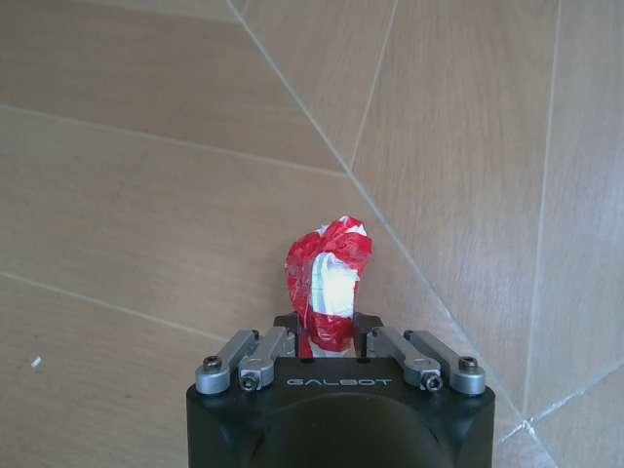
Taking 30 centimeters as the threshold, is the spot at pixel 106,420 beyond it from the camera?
no
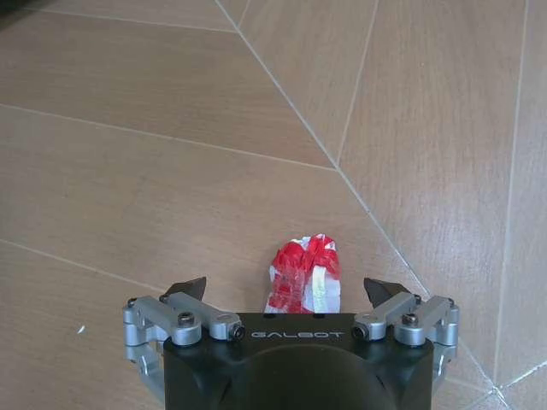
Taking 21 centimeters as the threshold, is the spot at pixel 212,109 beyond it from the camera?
yes
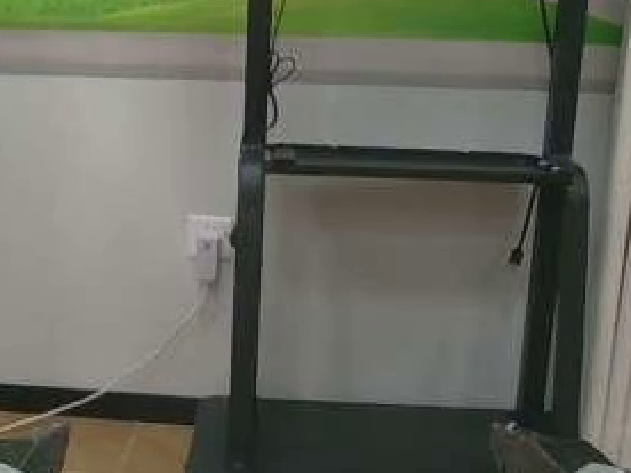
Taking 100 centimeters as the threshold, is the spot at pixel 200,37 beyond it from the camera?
yes
